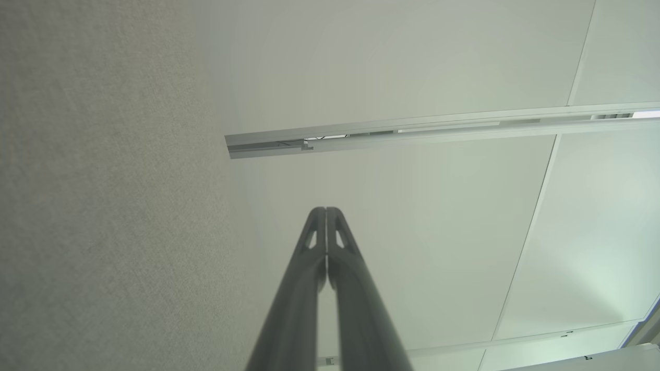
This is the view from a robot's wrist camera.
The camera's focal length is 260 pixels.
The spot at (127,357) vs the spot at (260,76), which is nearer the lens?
The spot at (127,357)

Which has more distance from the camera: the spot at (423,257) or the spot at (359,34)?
The spot at (423,257)

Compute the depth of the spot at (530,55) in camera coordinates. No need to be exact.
About 64 centimeters

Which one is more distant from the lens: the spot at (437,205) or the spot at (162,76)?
The spot at (437,205)

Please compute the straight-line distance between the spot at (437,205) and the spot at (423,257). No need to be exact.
About 20 centimeters

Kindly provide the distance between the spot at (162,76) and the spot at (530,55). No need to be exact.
About 81 centimeters

